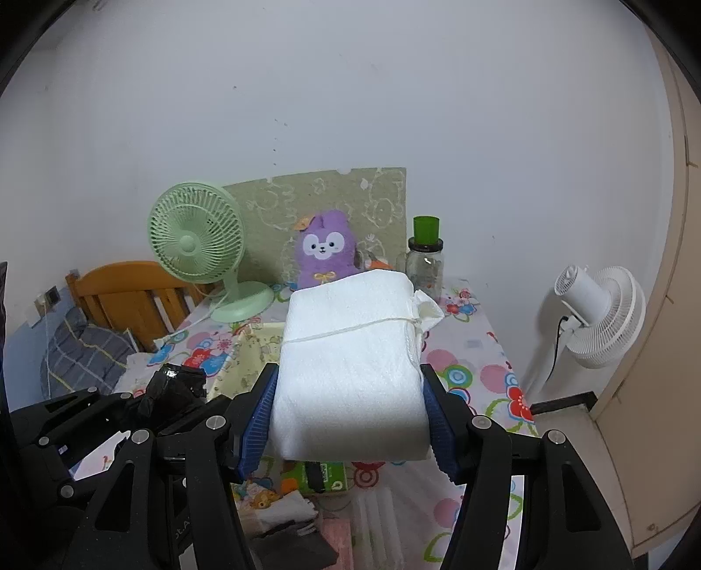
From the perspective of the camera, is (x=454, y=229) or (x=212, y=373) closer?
(x=212, y=373)

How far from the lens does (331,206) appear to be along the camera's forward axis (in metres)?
0.611

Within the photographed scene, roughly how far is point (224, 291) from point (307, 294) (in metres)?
0.610

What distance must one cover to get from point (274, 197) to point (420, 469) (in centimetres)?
62.3

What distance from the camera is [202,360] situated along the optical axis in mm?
466

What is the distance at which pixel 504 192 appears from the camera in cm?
54.0

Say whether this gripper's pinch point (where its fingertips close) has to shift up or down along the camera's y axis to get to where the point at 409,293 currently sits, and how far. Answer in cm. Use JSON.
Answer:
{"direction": "up", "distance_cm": 4.0}

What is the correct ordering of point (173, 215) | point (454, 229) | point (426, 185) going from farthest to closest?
point (454, 229)
point (426, 185)
point (173, 215)

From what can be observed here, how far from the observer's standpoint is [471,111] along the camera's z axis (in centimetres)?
45.0

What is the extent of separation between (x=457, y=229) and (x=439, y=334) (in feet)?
0.931

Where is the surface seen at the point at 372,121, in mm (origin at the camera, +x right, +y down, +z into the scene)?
(53, -392, 497)

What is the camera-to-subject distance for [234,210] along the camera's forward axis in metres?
0.443

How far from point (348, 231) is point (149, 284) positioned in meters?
0.694

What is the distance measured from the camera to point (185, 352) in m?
0.485

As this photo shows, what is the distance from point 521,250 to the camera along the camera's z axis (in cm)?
60.5

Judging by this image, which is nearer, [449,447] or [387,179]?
[449,447]

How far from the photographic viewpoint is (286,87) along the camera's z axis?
1.505ft

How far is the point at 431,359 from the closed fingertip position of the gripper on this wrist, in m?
0.337

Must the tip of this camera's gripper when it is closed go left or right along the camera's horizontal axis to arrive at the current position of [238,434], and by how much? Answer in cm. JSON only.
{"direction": "left", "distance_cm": 3.4}

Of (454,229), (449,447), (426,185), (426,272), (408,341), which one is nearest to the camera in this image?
(449,447)

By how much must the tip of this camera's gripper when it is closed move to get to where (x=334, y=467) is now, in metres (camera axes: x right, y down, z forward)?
(-0.017, 0.149, 0.130)

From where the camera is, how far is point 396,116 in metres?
0.486

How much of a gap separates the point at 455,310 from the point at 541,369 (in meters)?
0.405

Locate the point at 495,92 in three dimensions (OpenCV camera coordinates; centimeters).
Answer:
(33.7, -47.7, 41.1)

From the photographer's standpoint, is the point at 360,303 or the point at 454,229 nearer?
the point at 360,303

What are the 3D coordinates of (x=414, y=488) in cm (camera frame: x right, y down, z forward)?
(7.5, 21.4, 24.6)

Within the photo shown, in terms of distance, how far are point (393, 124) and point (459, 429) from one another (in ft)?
1.988
